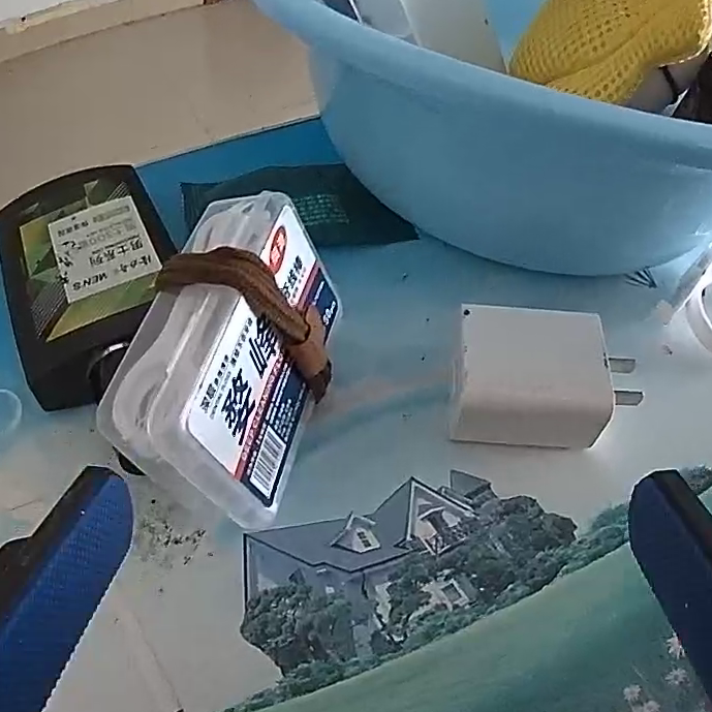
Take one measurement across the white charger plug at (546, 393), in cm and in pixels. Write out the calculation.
Actual size: about 4.1 cm
Edges: (543, 447), (552, 310)
Size in the image = sqrt((552 - 543)^2 + (447 - 310)^2) = 137 px
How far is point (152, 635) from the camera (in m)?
0.137
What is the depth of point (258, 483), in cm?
14.7
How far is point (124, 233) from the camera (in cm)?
19.9
